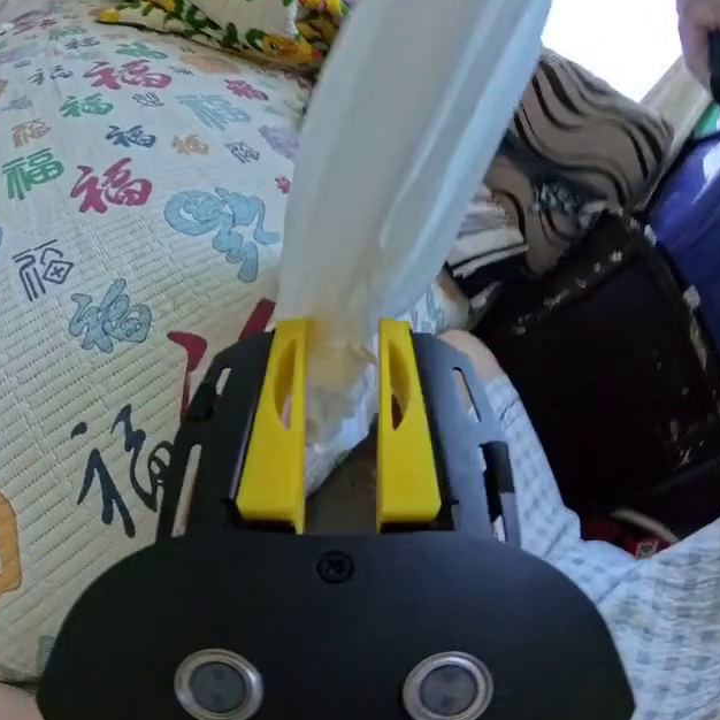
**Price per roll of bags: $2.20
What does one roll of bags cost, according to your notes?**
$2.20

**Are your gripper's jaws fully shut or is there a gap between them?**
There's a gap between them.

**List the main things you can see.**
Yellow-jawed gripper, pale thin material, quilted cover, wavy-striped fabric, checked fabric, dark container-like object

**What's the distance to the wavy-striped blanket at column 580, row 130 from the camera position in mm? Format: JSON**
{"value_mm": 636}

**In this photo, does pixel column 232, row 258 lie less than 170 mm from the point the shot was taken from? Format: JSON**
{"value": false}

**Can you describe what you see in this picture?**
A black gripper with yellow jaws is at a pale, translucent piece of thin material, beside a cream quilted cover printed with colourful Chinese characters.

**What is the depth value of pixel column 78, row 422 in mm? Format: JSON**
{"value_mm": 224}

